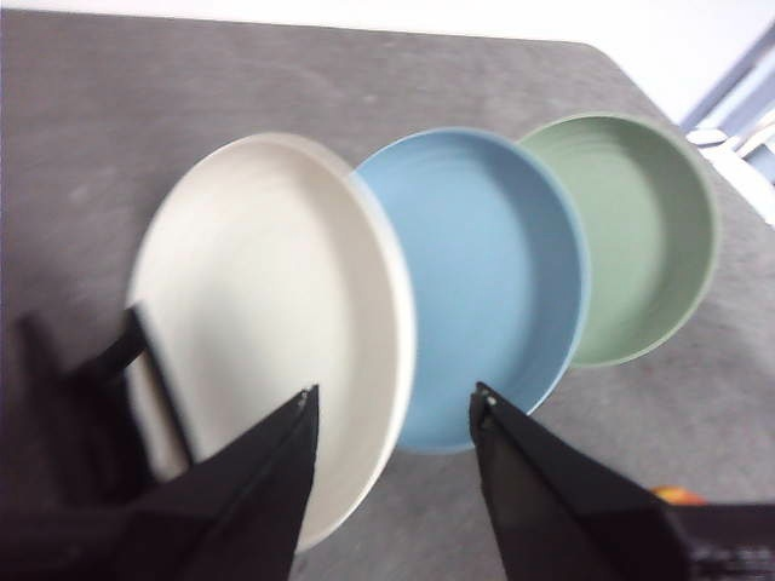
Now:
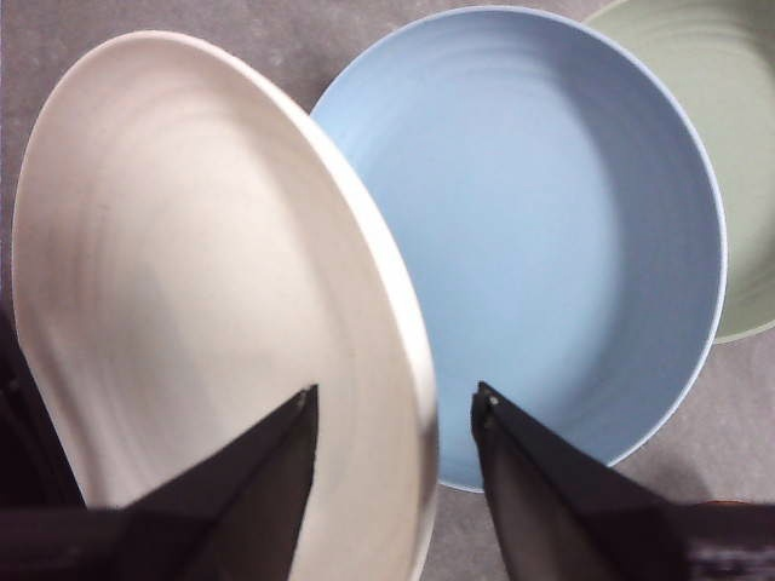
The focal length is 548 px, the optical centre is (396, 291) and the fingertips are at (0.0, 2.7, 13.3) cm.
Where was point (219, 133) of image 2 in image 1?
[288, 198]
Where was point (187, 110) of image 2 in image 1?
[270, 183]
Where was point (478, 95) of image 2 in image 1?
[443, 185]
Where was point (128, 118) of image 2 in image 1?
[234, 192]
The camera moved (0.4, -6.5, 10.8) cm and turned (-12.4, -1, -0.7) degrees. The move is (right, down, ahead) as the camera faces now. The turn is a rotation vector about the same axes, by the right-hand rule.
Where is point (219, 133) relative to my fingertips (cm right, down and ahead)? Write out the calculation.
In image 1: (288, 198)
Lens distortion: small
Without the rotation = (288, 198) rotated by (12.4, 1, 0.7) degrees = (293, 68)
Disparity in x = 293 - 219 = 74 px
Pixels from centre = 293 - 396 = -103 px
Depth = (focal length * move right - pixels from centre * move ahead) / disparity = (548 * 0.4 - (-103) * 10.8) / 74 = (219.2 - (-1112.4)) / 74 = 1331.6 / 74 = 18.0 cm
Right of the camera = (x - centre x) * depth / focal length = (219 - 396) * 18.0 / 548 = -5.8 cm
Down from the camera = (y - centre y) * depth / focal length = (133 - 291) * 18.0 / 548 = -5.2 cm
From the fingertips = (right, down, depth) - fingertips = (-5.8, -5.2, 18.0) - (0.0, 2.7, 13.3) = (-5.8, -7.9, 4.7) cm
Between the fingers? no
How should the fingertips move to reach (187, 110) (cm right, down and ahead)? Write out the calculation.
In image 1: (270, 183)
Lens distortion: small
Without the rotation = (270, 183) rotated by (12.4, 1, 0.7) degrees = (274, 51)
Disparity in x = 274 - 187 = 87 px
Pixels from centre = 274 - 396 = -122 px
Depth = (focal length * move right - pixels from centre * move ahead) / disparity = (548 * 0.4 - (-122) * 10.8) / 87 = (219.2 - (-1317.6)) / 87 = 1536.8 / 87 = 17.7 cm
Right of the camera = (x - centre x) * depth / focal length = (187 - 396) * 17.7 / 548 = -6.8 cm
Down from the camera = (y - centre y) * depth / focal length = (110 - 291) * 17.7 / 548 = -5.8 cm
From the fingertips = (right, down, depth) - fingertips = (-6.8, -5.8, 17.7) - (0.0, 2.7, 13.3) = (-6.8, -8.5, 4.4) cm
Between the fingers? no
